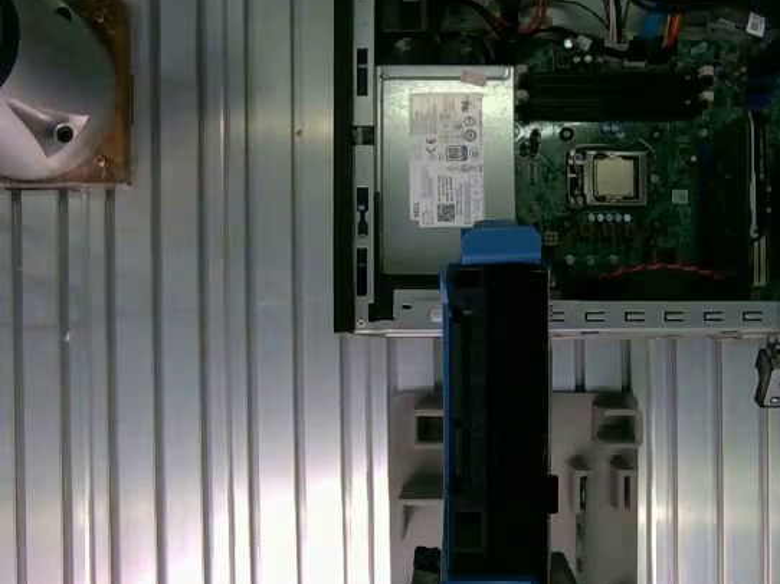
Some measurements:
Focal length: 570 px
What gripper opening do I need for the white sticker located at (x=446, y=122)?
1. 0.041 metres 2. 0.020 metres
1. 0.041 metres
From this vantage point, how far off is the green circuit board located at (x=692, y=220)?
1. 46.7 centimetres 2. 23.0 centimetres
1. 46.7 centimetres
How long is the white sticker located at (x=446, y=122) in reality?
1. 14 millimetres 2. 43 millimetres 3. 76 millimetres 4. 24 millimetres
3. 76 millimetres
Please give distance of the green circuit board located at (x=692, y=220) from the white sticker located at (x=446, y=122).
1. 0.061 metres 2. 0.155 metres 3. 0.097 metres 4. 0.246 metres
4. 0.246 metres
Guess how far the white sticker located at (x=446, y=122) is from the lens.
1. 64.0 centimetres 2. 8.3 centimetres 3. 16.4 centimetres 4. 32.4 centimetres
4. 32.4 centimetres
